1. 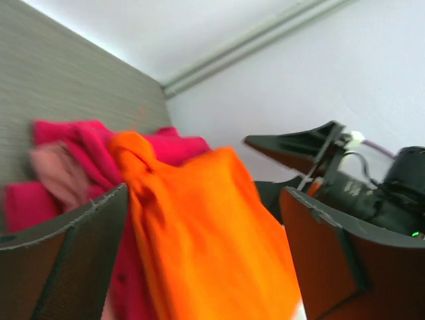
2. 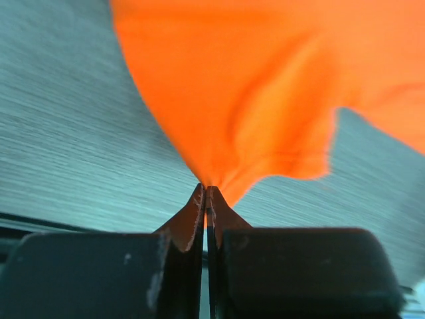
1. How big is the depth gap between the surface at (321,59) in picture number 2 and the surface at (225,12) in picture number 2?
4.0 cm.
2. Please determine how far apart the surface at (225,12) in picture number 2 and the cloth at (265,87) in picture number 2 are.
5.8 cm.
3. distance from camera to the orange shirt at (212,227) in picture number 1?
20.3 cm.
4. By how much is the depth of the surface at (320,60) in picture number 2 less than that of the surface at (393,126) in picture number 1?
17.9 cm.
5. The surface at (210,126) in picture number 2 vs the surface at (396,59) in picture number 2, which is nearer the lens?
The surface at (210,126) in picture number 2.
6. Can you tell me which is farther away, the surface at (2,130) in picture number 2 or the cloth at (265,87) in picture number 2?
The cloth at (265,87) in picture number 2.
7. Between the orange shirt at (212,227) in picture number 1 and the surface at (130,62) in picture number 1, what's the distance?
31.5 cm.
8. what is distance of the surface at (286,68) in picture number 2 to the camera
19.1 cm.
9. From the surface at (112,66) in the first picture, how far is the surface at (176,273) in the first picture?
29.5 cm.
